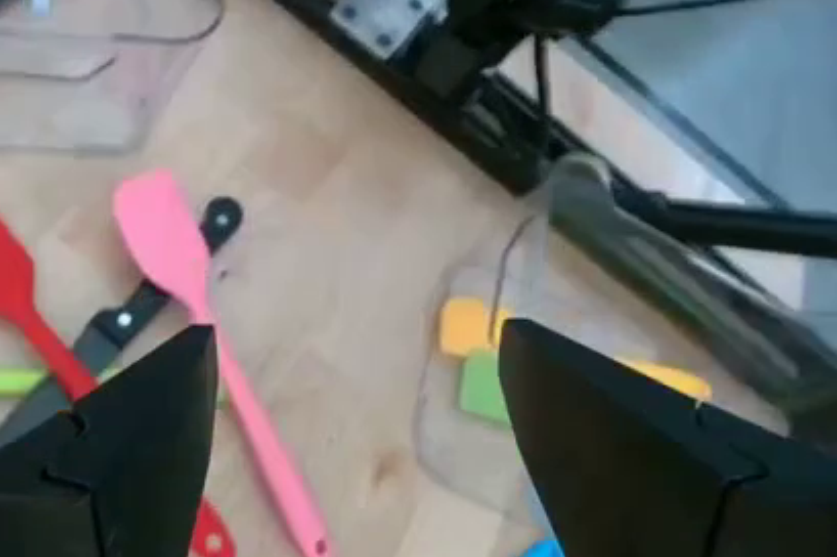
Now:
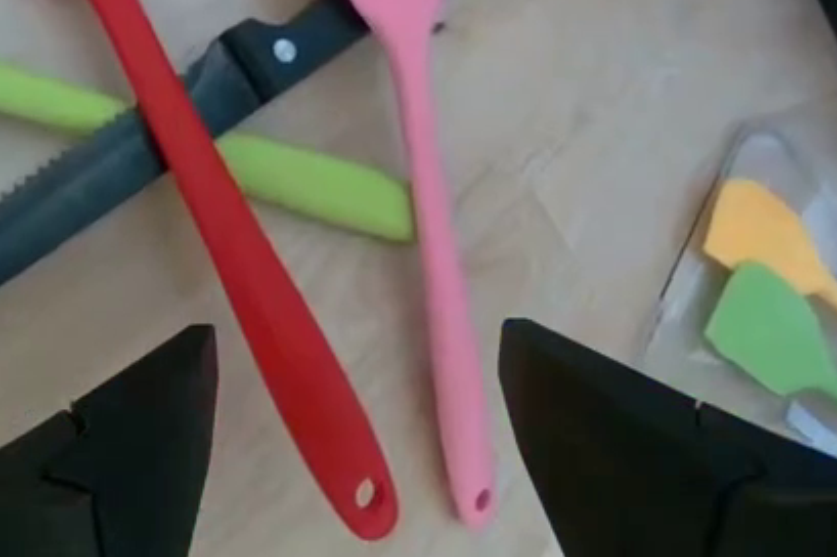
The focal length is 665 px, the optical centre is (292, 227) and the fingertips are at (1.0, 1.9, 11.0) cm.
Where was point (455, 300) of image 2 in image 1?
[261, 431]
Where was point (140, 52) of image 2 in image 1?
[47, 344]
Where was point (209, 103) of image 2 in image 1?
[90, 358]
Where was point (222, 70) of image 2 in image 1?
[94, 338]
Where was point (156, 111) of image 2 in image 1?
[59, 371]
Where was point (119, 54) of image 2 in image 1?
[36, 348]
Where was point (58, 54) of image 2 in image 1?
[5, 356]
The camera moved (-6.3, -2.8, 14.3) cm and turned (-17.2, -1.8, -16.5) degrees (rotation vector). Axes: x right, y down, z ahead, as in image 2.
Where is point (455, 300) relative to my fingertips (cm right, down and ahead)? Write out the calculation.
In image 1: (261, 431)
Lens distortion: small
Without the rotation = (261, 431) rotated by (17.2, 1.8, 16.5) degrees = (256, 214)
Disparity in x = 256 - 455 = -199 px
Pixels from centre = 256 - 292 = -36 px
Depth = (focal length * move right - pixels from centre * move ahead) / disparity = (665 * (-6.3) - (-36) * 14.3) / (-199) = (-4189.5 - (-514.8)) / (-199) = -3674.7 / (-199) = 18.5 cm
Right of the camera = (x - centre x) * depth / focal length = (455 - 292) * 18.5 / 665 = 4.5 cm
Down from the camera = (y - centre y) * depth / focal length = (300 - 227) * 18.5 / 665 = 2.0 cm
Offset = (right, down, depth) - fingertips = (4.5, 2.0, 18.5) - (1.0, 1.9, 11.0) = (3.5, 0.1, 7.5) cm
Is that point where the fingertips would close? no
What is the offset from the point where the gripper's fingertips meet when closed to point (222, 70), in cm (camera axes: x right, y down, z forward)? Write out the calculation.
In image 1: (94, 338)
Lens distortion: small
Without the rotation = (94, 338) rotated by (17.2, 1.8, 16.5) degrees = (120, 81)
Disparity in x = 120 - 222 = -102 px
Pixels from centre = 120 - 292 = -172 px
Depth = (focal length * move right - pixels from centre * move ahead) / disparity = (665 * (-6.3) - (-172) * 14.3) / (-102) = (-4189.5 - (-2459.6)) / (-102) = -1729.9 / (-102) = 17.0 cm
Right of the camera = (x - centre x) * depth / focal length = (222 - 292) * 17.0 / 665 = -1.8 cm
Down from the camera = (y - centre y) * depth / focal length = (70 - 227) * 17.0 / 665 = -4.0 cm
Offset = (right, down, depth) - fingertips = (-1.8, -4.0, 17.0) - (1.0, 1.9, 11.0) = (-2.8, -5.9, 6.0) cm
Is that point where the fingertips would close? no
